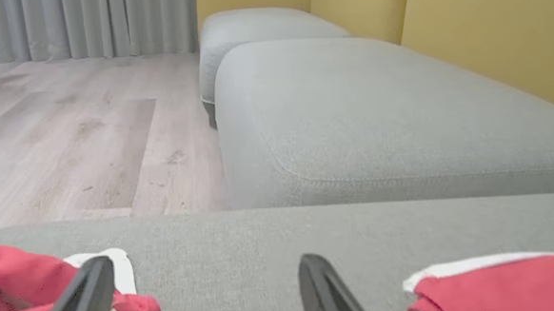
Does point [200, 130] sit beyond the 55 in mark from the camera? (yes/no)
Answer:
Yes
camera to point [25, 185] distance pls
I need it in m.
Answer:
~1.36 m
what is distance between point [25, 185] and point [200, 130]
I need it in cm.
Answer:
~73 cm
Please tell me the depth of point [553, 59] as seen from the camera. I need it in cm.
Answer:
~100 cm
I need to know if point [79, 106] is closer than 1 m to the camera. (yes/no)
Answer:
No
